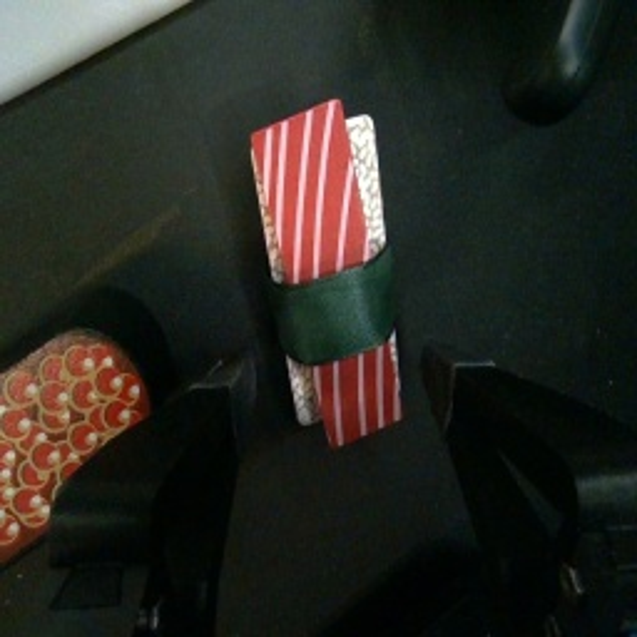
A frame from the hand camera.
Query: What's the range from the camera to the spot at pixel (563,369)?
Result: 183 mm
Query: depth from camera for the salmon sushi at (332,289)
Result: 109 mm
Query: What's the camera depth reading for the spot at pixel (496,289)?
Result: 165 mm
